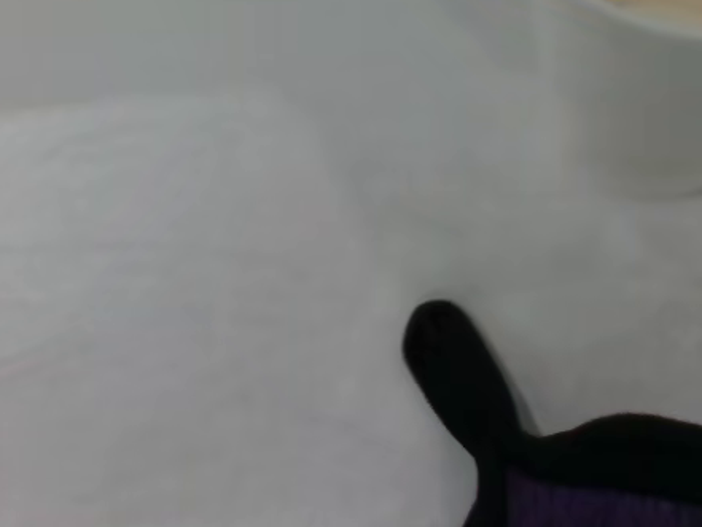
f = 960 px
[request] how far away is the surface at x=355, y=46 from the camera in this shot
[inches] No need to be exact.
[reply] 9 inches
[request] Please estimate how far the surface at x=516, y=320 lies from the surface at x=117, y=438. [inches] No need to be exact.
[reply] 4 inches
[request] In this picture, how far from the camera is the surface at x=516, y=320, in inches? No need to be exact.
[reply] 8 inches
[request] Which of the surface at x=656, y=314 and the surface at x=112, y=40 is at the greater distance from the camera?
[reply] the surface at x=112, y=40
[request] What's the depth to the surface at x=3, y=223, in inches? No need to be exact.
[reply] 9 inches
[request] I want to know how far the surface at x=117, y=438 is from the camera. [inches] No need to be exact.
[reply] 8 inches
